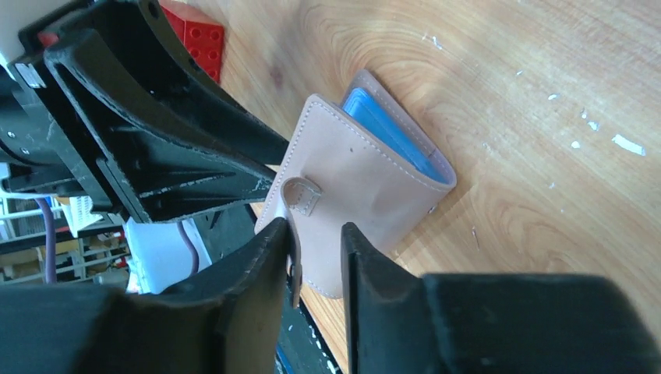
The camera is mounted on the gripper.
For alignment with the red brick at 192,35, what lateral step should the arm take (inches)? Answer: Left: 4.2 in.
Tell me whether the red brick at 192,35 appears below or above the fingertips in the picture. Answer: Above.
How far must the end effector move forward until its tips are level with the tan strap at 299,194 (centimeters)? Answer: ~2.2 cm.
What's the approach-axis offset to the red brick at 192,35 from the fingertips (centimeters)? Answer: ~18.7 cm.
